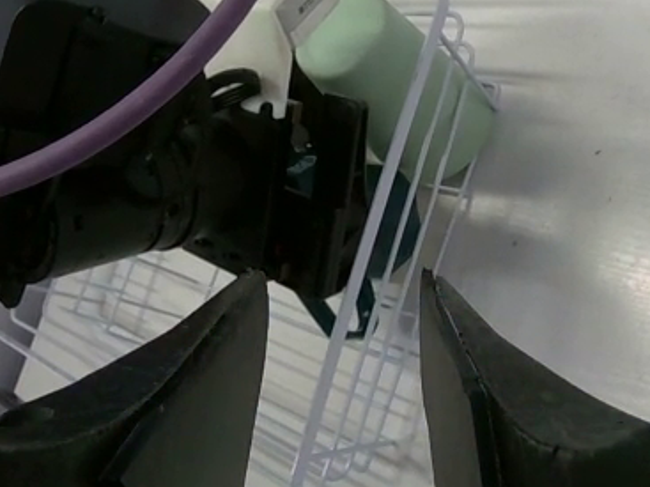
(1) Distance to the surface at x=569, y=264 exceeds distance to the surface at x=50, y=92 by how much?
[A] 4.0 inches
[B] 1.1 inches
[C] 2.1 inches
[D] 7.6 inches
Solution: D
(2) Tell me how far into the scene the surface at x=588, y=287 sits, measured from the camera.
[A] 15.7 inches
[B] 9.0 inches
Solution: A
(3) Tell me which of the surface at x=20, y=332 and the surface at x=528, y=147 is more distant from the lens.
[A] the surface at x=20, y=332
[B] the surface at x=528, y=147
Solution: A
